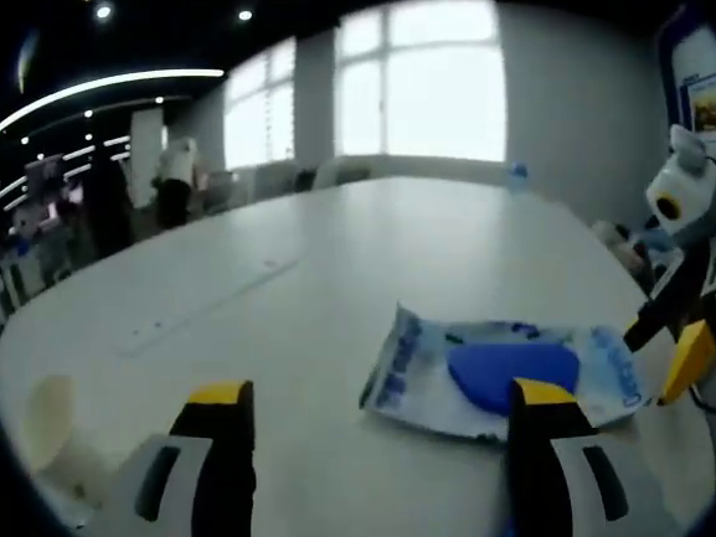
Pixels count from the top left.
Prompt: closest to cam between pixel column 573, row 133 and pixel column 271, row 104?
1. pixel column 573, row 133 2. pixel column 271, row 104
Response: 1.

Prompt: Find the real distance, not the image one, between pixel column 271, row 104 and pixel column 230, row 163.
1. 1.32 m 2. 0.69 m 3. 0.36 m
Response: 1.

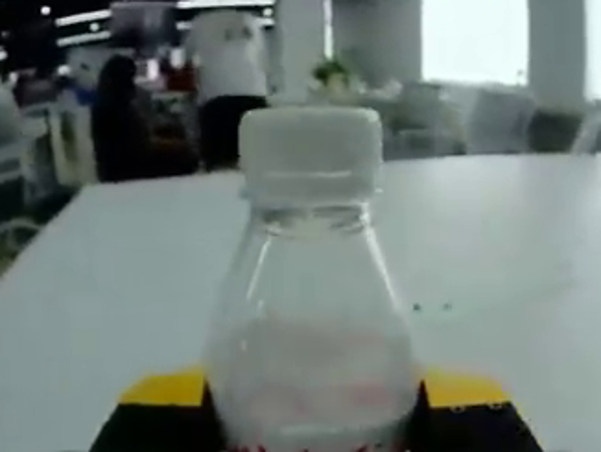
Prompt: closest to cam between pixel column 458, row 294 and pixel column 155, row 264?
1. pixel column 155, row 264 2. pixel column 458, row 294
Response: 2.

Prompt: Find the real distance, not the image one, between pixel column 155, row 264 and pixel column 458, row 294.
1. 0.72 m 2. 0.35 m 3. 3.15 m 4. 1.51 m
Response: 2.

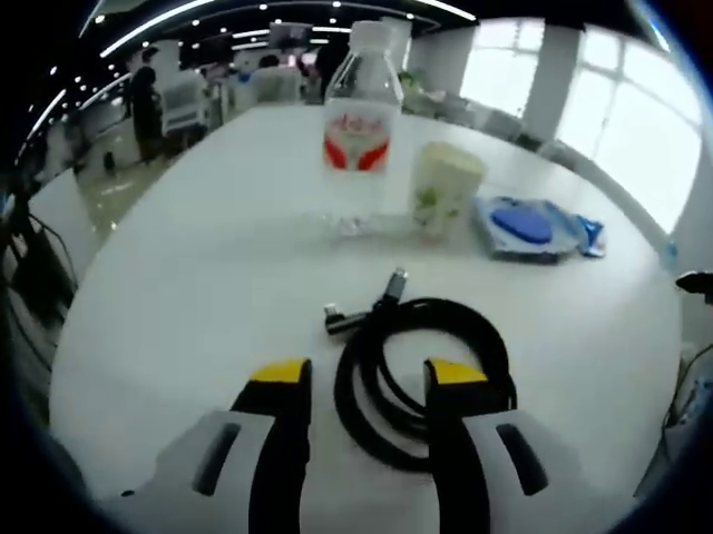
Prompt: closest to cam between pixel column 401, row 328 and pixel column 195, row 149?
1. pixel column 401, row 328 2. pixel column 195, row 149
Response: 1.

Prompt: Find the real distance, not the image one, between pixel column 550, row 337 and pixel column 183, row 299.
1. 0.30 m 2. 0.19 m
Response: 1.

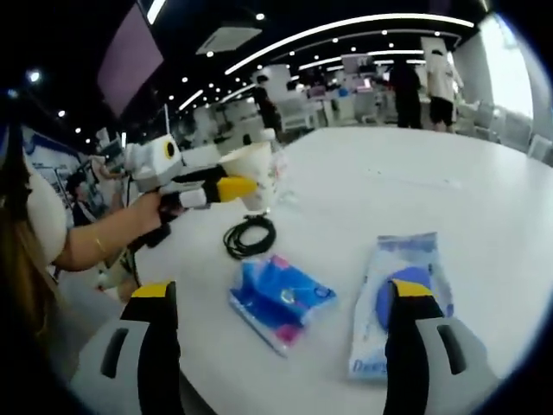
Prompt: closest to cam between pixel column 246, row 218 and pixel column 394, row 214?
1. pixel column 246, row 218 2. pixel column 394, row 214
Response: 2.

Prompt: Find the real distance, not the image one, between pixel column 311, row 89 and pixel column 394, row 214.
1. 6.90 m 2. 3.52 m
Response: 2.

